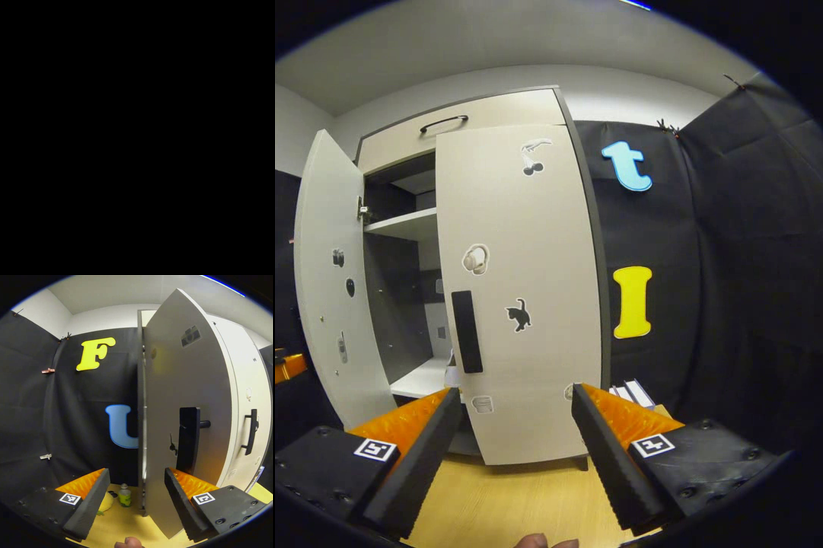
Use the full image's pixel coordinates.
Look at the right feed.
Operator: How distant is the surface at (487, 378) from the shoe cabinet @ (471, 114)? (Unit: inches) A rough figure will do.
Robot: 24
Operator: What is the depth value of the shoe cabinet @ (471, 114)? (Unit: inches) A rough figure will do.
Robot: 16
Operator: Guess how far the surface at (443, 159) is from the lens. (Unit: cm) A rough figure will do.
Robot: 36
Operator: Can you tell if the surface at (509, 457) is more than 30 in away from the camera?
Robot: No
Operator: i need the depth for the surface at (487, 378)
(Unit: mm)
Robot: 377
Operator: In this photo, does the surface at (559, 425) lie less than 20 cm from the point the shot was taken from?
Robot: No
